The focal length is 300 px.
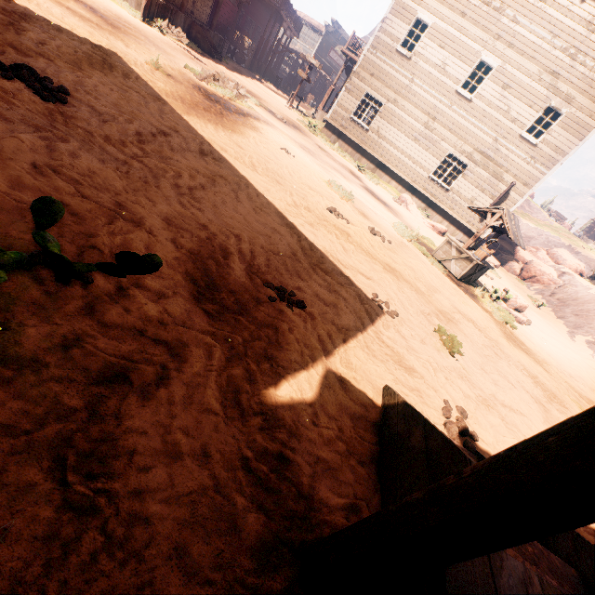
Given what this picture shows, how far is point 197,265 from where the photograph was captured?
2.71m

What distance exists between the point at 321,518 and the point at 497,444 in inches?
119

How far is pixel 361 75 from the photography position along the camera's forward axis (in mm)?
17312

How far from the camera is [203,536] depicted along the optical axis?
1.26m

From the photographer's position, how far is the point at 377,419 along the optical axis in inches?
108

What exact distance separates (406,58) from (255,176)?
16188mm

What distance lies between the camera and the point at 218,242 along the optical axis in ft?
11.1

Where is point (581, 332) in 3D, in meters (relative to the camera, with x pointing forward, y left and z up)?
(13.55, -12.94, -1.59)

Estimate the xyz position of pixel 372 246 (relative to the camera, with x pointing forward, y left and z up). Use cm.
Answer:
(677, -170, 115)

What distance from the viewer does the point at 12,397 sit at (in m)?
1.26

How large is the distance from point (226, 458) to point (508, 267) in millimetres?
24653

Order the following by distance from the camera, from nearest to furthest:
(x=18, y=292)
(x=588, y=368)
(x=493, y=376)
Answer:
(x=18, y=292) < (x=493, y=376) < (x=588, y=368)

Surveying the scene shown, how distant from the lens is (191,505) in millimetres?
1321

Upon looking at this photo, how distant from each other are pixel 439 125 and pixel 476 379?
1682 centimetres

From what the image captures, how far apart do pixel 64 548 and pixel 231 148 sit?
6.88 meters

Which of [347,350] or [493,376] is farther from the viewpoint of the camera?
[493,376]

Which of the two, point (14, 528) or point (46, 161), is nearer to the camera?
point (14, 528)

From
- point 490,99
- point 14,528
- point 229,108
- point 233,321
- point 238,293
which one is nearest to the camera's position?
point 14,528

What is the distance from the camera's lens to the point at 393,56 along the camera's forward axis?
1638 cm

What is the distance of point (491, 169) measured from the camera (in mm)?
16078

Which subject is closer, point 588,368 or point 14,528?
point 14,528

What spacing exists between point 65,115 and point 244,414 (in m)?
4.15

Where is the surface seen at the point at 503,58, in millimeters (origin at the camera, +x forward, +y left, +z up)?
(14539, -10064, 11699)
